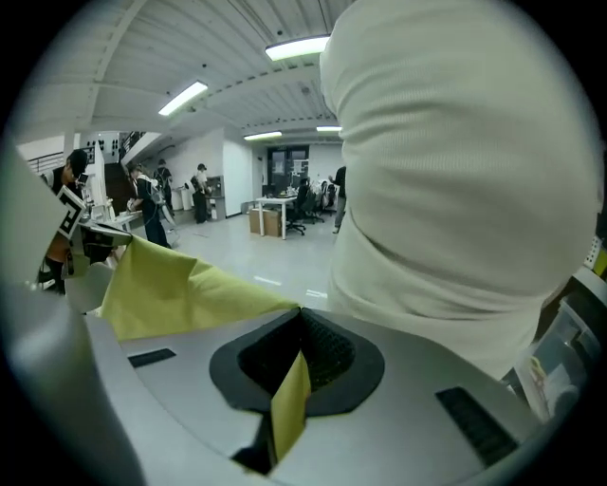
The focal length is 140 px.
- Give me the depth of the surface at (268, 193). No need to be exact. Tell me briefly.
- I'd say 2.8 m.
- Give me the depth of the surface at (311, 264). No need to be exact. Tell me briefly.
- I'd say 1.9 m.
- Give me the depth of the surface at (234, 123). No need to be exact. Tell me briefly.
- I'd say 3.2 m.
